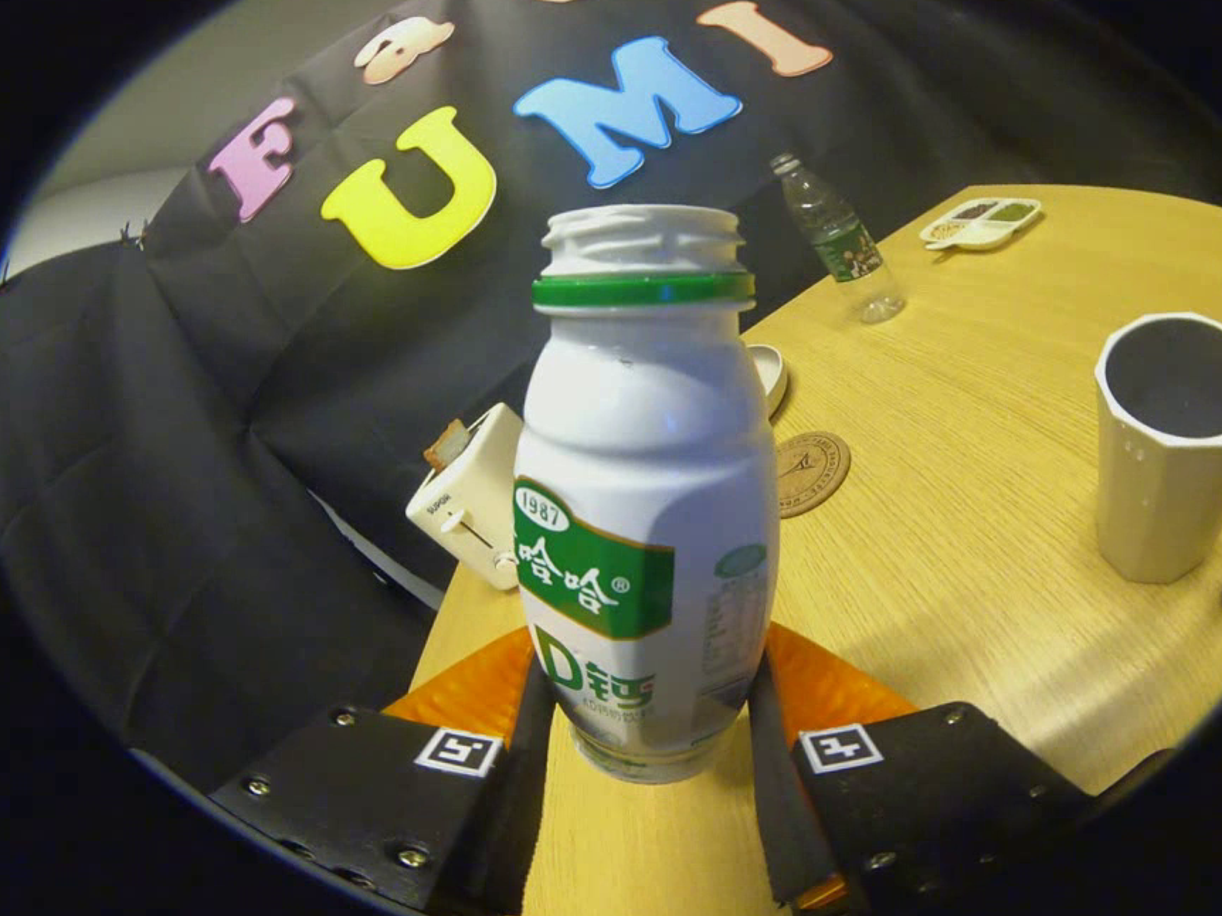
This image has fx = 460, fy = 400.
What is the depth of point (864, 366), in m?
0.402
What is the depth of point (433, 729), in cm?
6.6
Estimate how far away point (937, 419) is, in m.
0.284
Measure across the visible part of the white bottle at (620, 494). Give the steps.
True size ≈ 4.7 cm
Edges: (515, 494), (774, 494)
Size in the image = 774 − 515 = 259 px
